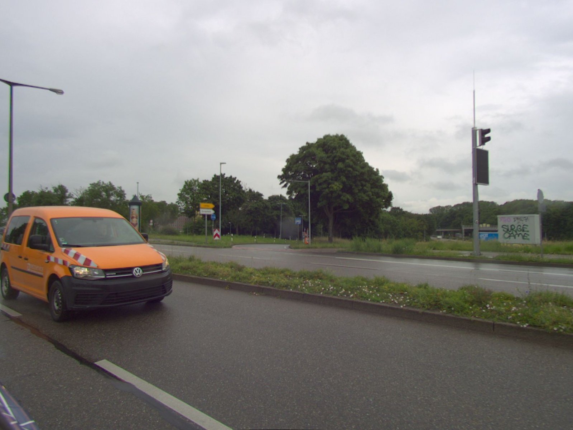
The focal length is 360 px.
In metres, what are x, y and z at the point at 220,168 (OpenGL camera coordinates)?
(-7.22, 4.87, -38.79)

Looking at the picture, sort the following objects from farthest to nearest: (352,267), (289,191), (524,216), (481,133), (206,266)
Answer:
1. (289,191)
2. (524,216)
3. (481,133)
4. (352,267)
5. (206,266)

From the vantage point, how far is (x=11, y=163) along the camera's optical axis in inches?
855

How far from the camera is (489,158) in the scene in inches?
704

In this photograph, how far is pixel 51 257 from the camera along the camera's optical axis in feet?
20.7

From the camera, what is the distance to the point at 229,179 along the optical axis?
78.4 metres

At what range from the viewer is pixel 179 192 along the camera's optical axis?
7331 cm

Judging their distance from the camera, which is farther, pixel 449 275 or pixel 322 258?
pixel 322 258

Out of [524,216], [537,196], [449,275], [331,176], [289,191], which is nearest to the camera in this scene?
[449,275]

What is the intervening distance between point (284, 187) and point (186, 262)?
3478 centimetres

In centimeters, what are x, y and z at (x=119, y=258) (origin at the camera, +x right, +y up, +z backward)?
(-340, -85, -724)

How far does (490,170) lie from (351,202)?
1918 centimetres

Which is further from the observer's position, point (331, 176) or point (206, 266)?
point (331, 176)

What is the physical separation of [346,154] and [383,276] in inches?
1117

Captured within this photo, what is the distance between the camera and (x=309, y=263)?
1394cm

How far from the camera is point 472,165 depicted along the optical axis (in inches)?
679

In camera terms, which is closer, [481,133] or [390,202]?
[481,133]

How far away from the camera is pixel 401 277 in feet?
32.1

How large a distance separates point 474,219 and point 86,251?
16.8 metres

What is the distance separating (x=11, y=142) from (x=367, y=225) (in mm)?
38246

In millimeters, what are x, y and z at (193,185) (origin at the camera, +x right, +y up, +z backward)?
(-19147, 5853, -73323)

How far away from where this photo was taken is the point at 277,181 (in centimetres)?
4446

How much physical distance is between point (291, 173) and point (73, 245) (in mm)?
34424
